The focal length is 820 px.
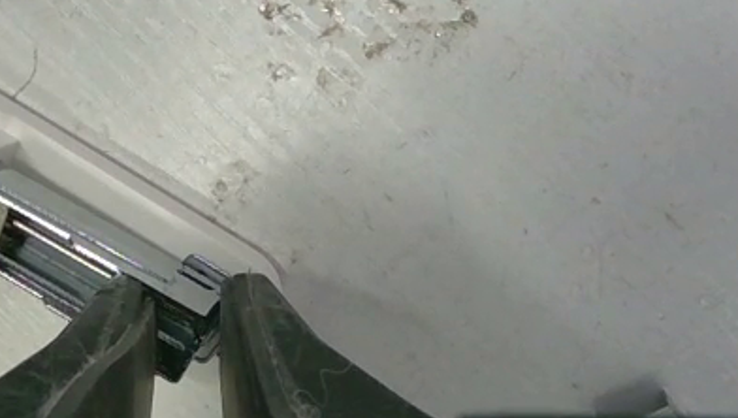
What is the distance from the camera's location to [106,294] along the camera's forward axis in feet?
0.385

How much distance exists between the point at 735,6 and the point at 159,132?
3.92 inches

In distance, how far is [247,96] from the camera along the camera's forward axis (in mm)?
152

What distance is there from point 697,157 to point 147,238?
9.8 centimetres

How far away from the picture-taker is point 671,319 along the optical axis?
151mm

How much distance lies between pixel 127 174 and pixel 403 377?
2.66 inches

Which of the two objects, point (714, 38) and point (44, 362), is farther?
point (714, 38)

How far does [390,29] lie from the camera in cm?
14.5

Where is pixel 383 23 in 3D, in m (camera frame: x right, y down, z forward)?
(0.002, -0.032, 0.145)

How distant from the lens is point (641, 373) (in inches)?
6.09

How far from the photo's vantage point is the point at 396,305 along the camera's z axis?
0.522 ft

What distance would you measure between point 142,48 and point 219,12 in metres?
0.017

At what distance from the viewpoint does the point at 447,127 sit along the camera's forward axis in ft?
0.485

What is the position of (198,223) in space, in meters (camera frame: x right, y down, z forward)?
(-0.034, 0.003, 0.160)

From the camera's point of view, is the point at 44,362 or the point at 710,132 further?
the point at 710,132

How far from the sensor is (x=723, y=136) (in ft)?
0.464

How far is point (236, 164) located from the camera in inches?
6.16

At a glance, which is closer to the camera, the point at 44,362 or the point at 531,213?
the point at 44,362

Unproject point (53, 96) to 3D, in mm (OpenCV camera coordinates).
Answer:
(-65, -23, 159)

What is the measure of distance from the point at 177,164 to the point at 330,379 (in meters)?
0.080

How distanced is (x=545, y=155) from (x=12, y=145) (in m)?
0.102
